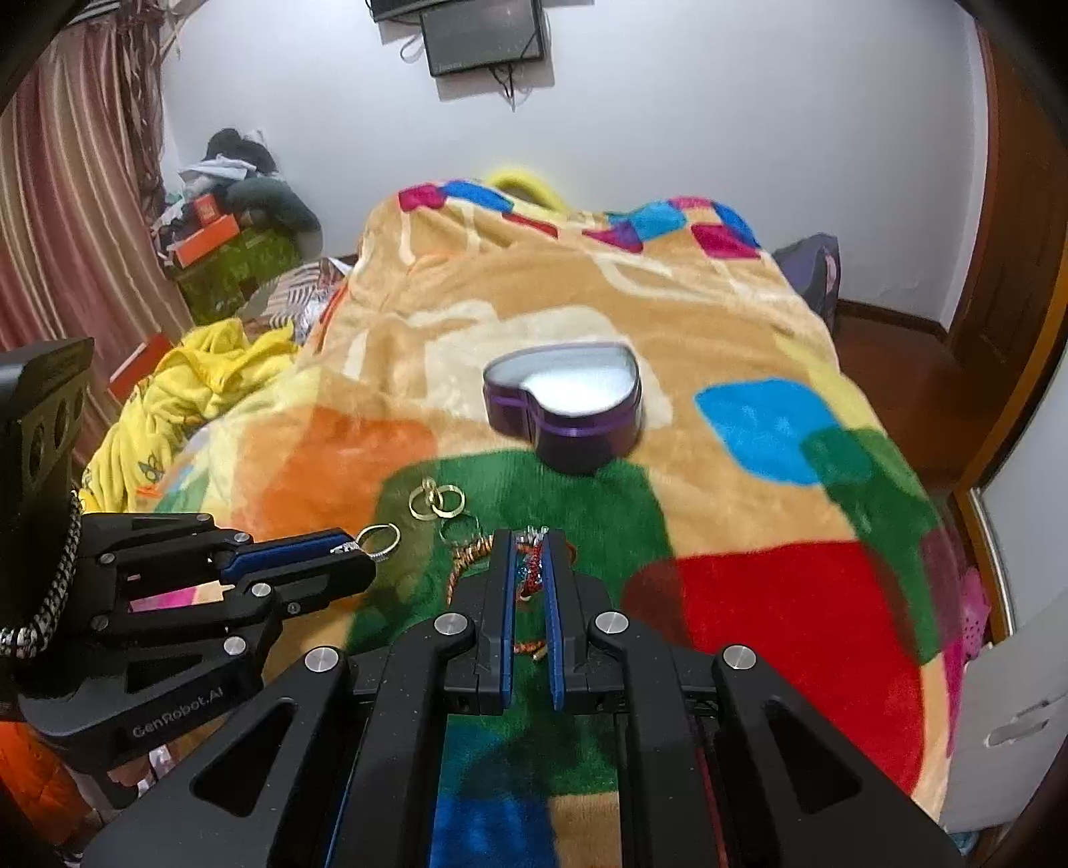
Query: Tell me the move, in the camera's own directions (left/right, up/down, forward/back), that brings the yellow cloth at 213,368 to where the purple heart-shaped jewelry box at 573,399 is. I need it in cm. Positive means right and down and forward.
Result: (55.6, 10.3, -33.5)
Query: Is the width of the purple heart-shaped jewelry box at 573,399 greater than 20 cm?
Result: No.
